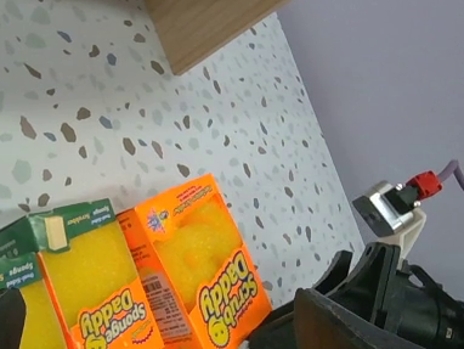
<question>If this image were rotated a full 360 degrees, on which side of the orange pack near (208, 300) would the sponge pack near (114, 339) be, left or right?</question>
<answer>Left</answer>
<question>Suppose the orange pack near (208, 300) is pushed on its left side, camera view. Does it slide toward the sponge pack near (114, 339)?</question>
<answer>No</answer>
